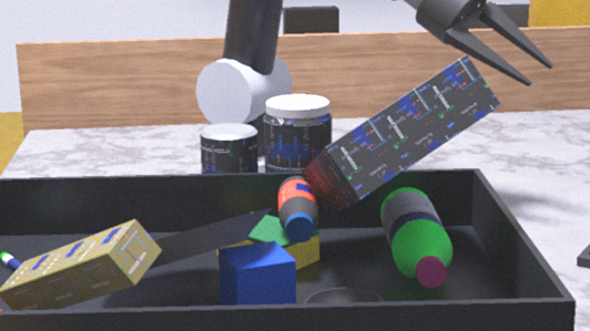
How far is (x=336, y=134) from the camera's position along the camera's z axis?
168.1cm

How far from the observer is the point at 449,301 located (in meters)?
0.824

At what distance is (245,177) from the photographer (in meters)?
1.194

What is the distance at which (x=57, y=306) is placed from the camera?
3.041 ft

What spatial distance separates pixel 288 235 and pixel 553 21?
53.27 inches

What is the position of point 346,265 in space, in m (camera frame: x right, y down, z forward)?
(0.058, 0.111, 1.099)

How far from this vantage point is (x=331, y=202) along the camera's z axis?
3.548ft

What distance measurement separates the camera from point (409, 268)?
102.1 centimetres

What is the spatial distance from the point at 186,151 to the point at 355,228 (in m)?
0.463

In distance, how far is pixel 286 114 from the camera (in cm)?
119.2

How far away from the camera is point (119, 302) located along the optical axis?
1009mm

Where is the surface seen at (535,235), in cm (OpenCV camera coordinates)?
(29.1, 8.5, 119.1)

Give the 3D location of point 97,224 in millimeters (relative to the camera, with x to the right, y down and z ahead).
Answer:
(-242, 72, 1206)

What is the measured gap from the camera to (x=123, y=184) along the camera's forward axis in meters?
1.193
